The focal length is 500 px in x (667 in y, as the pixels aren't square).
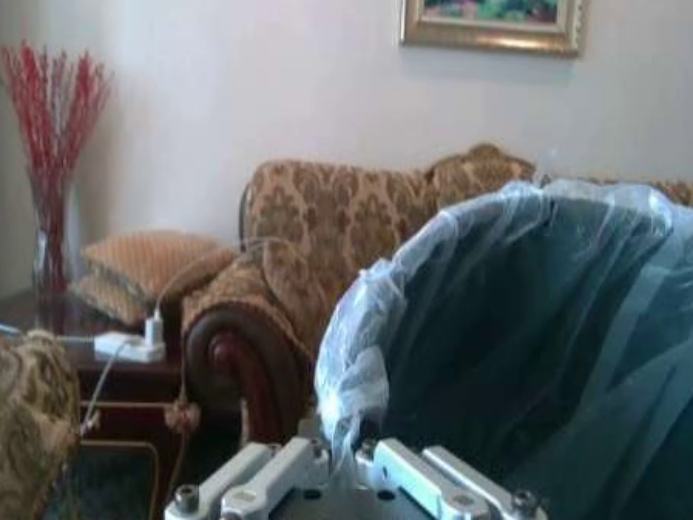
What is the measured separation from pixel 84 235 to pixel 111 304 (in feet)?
1.896

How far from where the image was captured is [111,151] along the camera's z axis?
2.148 m

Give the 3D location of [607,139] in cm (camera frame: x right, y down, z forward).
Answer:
(120.7, -42.1, 240.7)

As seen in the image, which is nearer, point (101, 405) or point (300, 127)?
point (101, 405)

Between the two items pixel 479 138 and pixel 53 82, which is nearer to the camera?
pixel 53 82

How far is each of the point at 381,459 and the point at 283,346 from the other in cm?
125.2

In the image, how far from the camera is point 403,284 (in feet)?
0.708

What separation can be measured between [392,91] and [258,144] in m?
0.629

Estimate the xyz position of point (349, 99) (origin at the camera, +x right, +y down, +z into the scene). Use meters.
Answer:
(0.010, -0.542, 2.255)

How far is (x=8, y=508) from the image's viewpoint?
77.4 cm

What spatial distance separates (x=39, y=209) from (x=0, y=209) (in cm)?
35.6

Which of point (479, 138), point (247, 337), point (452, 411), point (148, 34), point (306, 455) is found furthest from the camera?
point (479, 138)

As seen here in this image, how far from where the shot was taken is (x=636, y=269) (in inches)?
9.66

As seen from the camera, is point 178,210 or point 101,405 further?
point 178,210

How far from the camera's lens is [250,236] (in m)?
1.947

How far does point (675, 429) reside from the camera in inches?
9.50

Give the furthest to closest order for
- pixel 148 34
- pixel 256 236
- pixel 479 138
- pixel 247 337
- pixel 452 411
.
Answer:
pixel 479 138 > pixel 148 34 > pixel 256 236 > pixel 247 337 > pixel 452 411

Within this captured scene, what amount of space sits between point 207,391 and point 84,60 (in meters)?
1.353

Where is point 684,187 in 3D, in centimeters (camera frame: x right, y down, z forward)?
(138.7, -22.4, 214.9)

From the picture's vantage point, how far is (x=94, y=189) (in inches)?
84.71

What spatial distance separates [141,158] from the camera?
85.17 inches

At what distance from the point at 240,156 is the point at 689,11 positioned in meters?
2.114

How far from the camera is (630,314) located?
0.809 feet
